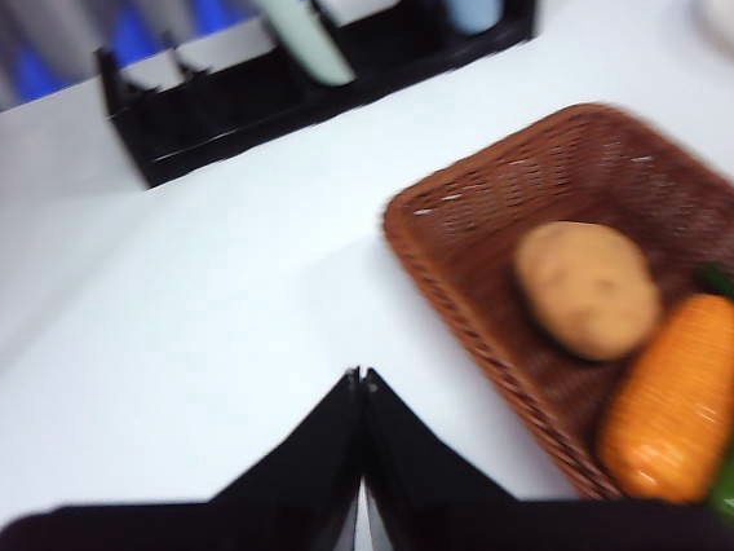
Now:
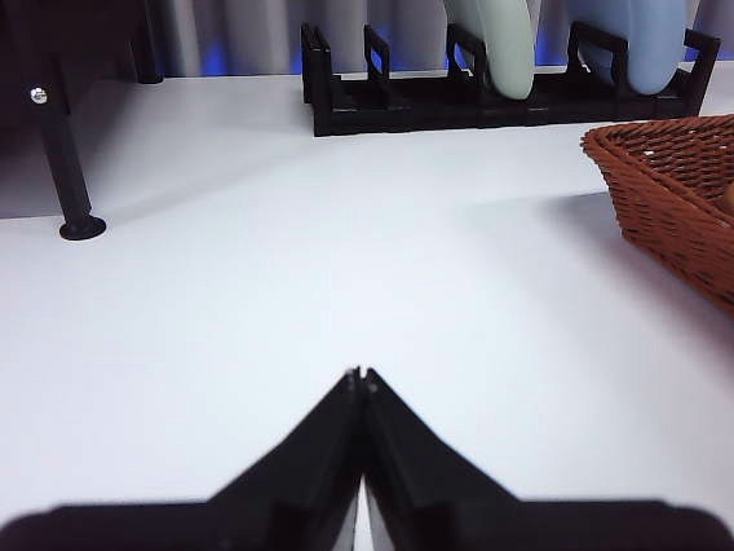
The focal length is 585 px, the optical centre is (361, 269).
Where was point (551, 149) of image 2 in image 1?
[383, 141]
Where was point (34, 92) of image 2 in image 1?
out of view
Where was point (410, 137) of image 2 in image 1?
[242, 160]
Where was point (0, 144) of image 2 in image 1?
out of view
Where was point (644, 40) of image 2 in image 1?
out of view
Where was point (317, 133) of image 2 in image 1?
[149, 182]
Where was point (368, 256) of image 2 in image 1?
[209, 371]
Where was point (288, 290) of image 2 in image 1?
[139, 443]
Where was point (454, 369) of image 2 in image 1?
hidden
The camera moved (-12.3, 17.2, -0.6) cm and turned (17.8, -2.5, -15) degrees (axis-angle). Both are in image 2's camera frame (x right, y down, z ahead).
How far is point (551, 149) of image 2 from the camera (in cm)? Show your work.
Same point in image 1: (383, 141)
Lens distortion: small
Corrected for the turn = (383, 141) rotated by (-17.8, 2.5, 15) degrees = (416, 336)
Shift in y = 336 - 149 = 187 px
Pixels from centre = 336 - 269 = 67 px
Depth = (focal length * move down - pixels from centre * move ahead) / shift = (585 * 17.2 - 67 * (-0.6)) / 187 = (10062 - (-40.2)) / 187 = 10102.2 / 187 = 54.0 cm
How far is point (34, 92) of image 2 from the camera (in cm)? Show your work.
Same point in image 1: out of view, so can't triangulate
Depth: about 33.4 cm
